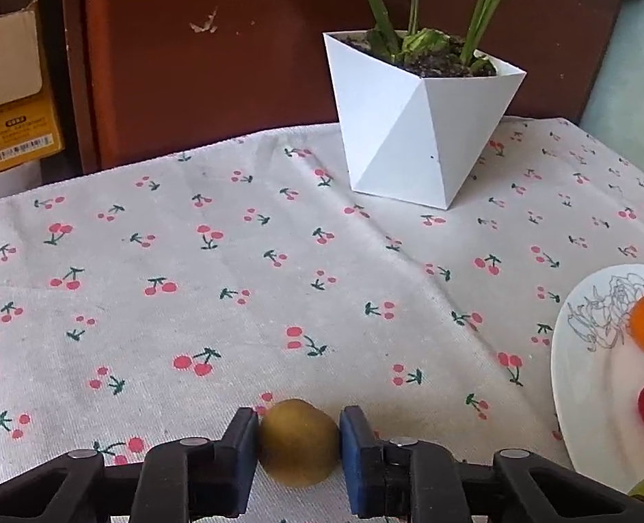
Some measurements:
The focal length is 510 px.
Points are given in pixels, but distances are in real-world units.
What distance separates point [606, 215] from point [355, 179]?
Just about 18.1 centimetres.
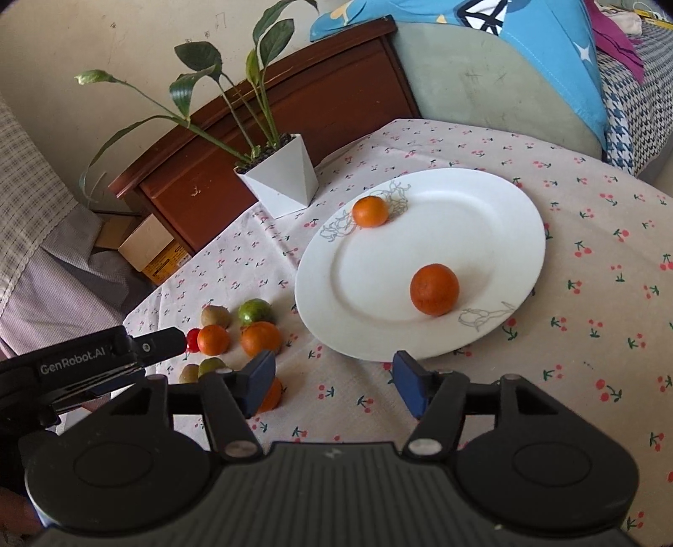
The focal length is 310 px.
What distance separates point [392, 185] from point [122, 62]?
Just about 78.3 centimetres.
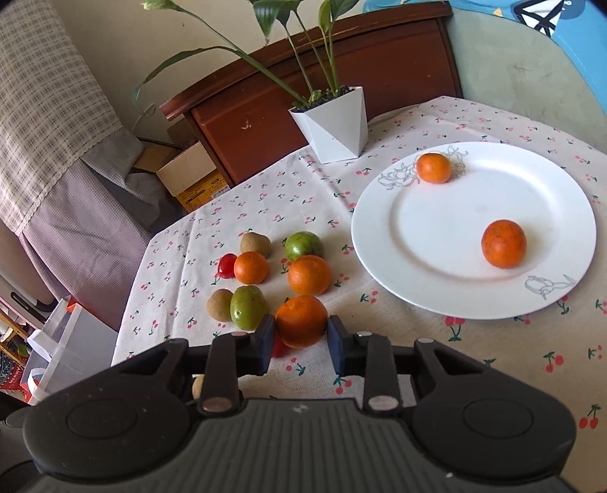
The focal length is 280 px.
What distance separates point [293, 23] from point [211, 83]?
Just about 49.6 centimetres.
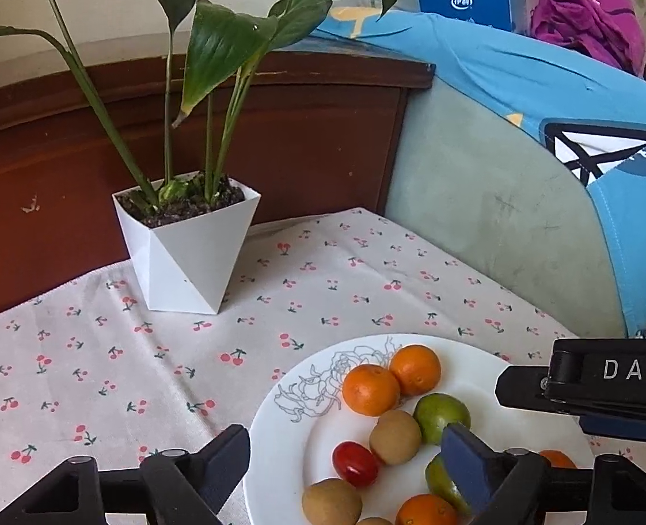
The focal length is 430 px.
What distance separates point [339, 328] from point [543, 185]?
Just about 23.7 centimetres.
